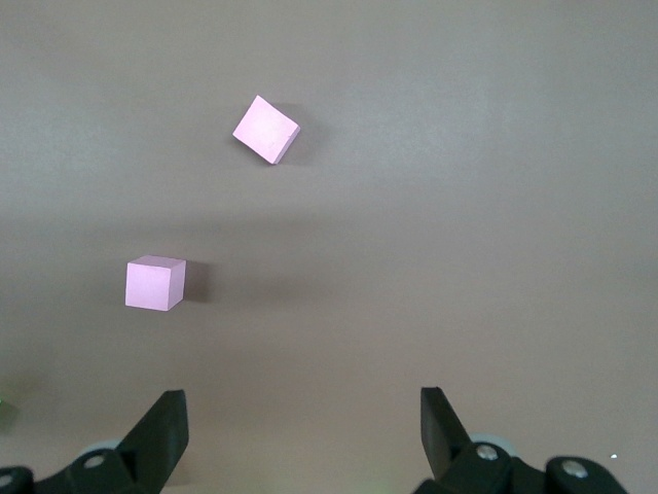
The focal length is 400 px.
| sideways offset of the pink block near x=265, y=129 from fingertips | left by 7.2 cm |
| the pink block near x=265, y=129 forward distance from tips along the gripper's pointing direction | 37.8 cm |
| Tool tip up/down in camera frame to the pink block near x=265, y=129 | up |
